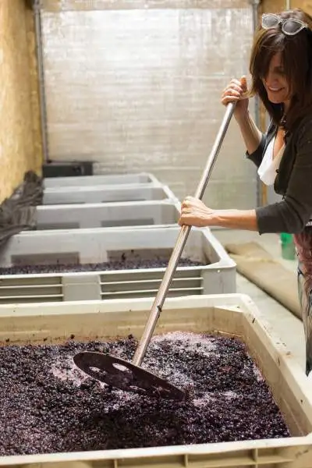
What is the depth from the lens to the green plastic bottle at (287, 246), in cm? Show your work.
Opposite edges: (286, 233), (289, 260)
True span across the view ~ 21.4 cm
Apparent span = sqrt((289 - 286)**2 + (260 - 233)**2) = 27 px
Focal length ~ 550 px
Distance from the camera = focal length * true span / apparent span = 550 * 21.4 / 27 = 435.9 cm
